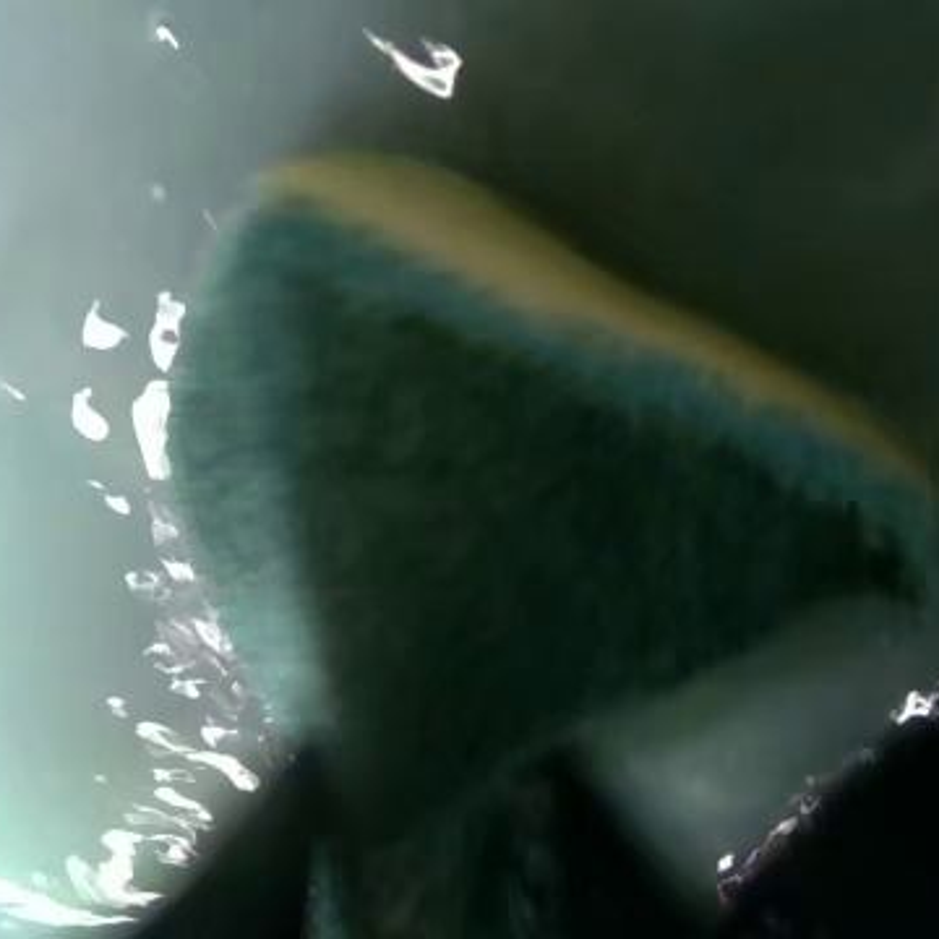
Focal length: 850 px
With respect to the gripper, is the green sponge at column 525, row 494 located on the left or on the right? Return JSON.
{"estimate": "right"}
